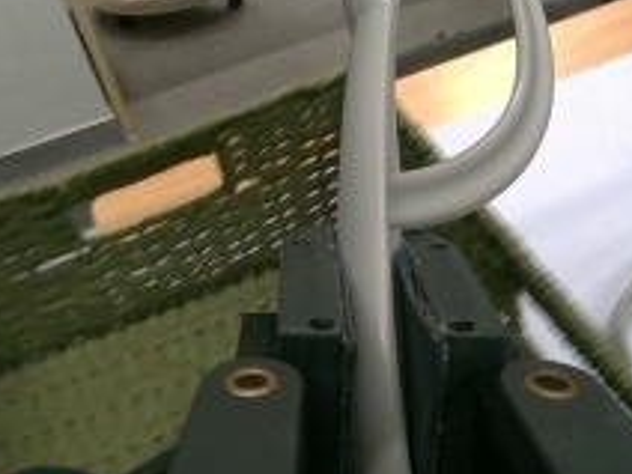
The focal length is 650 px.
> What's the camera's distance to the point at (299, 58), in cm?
166 cm.
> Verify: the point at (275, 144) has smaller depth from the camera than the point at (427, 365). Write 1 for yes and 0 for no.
0
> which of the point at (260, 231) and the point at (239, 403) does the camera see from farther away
The point at (260, 231).
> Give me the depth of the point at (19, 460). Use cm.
33 cm.
